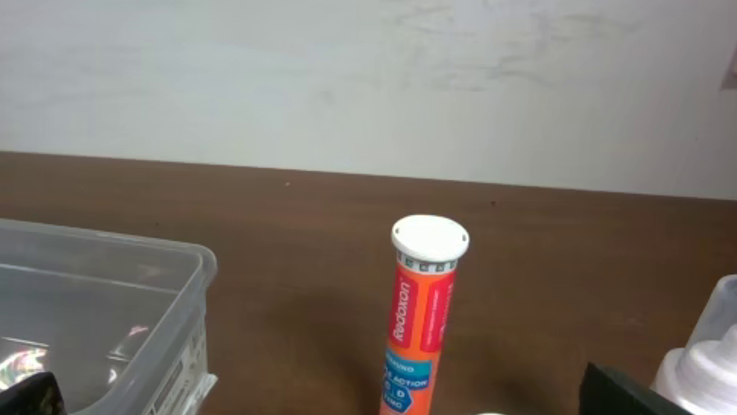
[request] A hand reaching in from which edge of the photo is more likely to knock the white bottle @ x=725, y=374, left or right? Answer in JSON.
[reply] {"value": "right"}
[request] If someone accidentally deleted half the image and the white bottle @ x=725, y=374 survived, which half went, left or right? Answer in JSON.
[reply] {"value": "left"}
